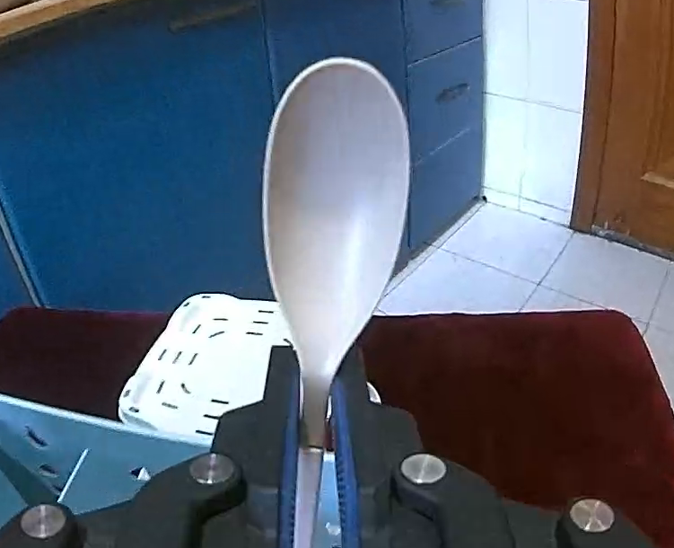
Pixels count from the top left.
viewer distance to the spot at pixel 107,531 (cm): 7
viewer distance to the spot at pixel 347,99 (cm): 9
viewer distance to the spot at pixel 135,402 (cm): 26
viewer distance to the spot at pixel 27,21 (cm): 50
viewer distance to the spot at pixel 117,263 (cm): 74
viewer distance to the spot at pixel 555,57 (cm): 127
